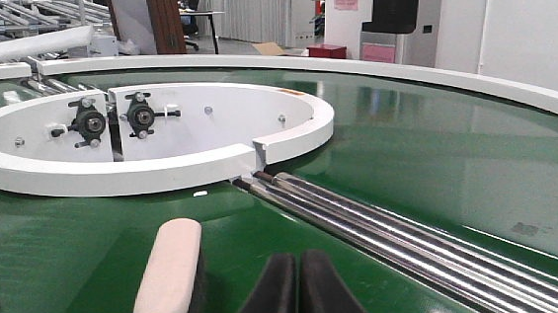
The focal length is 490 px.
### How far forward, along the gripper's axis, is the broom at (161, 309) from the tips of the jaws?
0.160 m

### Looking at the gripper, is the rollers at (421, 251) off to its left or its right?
right

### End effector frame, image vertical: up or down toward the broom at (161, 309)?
down

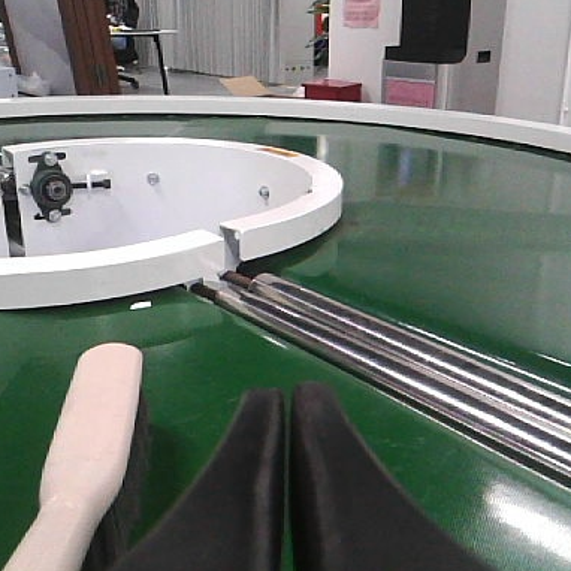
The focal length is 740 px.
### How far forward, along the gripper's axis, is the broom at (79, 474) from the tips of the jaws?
0.165 m

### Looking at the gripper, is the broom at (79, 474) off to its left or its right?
left

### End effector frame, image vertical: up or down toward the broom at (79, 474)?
down

